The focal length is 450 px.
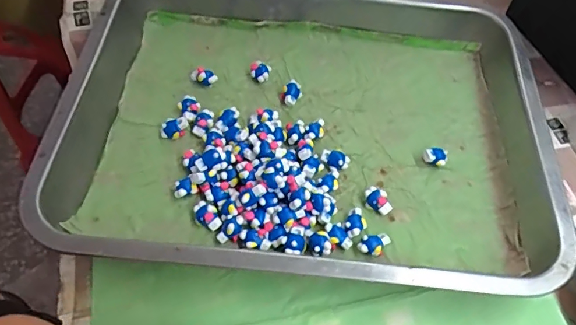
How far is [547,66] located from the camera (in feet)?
1.38

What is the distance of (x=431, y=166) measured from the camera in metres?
0.35

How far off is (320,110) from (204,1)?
0.16 meters

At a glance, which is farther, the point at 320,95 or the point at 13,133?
the point at 13,133

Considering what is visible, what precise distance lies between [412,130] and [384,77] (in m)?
0.06

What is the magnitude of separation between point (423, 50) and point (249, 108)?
0.17m

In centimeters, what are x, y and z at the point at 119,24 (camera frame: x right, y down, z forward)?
(-14.9, -12.2, 39.7)

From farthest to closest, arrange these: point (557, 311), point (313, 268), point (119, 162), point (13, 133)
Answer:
point (13, 133)
point (119, 162)
point (557, 311)
point (313, 268)

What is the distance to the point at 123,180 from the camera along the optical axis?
1.101 feet

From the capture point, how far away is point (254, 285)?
298 millimetres

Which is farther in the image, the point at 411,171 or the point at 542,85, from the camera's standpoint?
the point at 542,85

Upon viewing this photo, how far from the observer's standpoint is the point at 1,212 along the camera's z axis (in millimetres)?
1311

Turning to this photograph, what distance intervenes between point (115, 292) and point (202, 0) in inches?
10.75

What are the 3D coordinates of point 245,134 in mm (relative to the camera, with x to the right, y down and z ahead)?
(-33, -22, 348)

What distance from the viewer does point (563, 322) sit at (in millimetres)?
294

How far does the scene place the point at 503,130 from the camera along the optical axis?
358 mm

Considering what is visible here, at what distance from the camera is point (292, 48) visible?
1.364 ft

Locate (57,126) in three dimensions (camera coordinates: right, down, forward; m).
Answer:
(-0.157, -0.025, 0.307)

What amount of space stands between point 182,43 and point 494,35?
0.927ft

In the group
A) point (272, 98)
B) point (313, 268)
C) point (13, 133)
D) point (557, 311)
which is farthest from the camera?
point (13, 133)

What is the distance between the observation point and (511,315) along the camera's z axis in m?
0.30

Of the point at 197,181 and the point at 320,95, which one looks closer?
the point at 197,181

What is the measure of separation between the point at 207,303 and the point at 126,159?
12.9 centimetres
